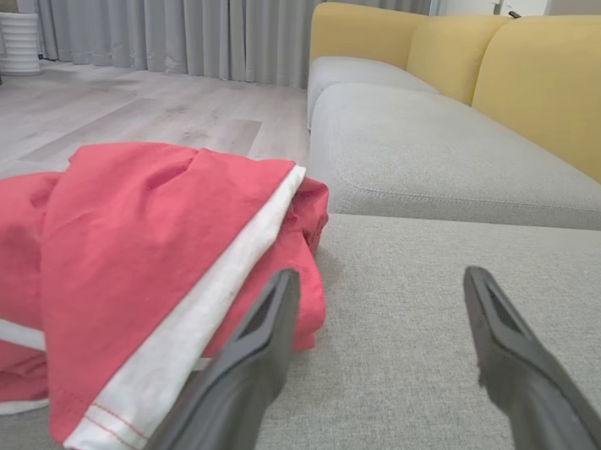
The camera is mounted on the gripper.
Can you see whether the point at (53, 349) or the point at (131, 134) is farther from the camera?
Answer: the point at (131, 134)
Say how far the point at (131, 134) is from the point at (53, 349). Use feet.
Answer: 6.3 feet
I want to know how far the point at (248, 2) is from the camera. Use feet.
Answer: 10.9 feet
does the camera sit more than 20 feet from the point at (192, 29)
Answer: no
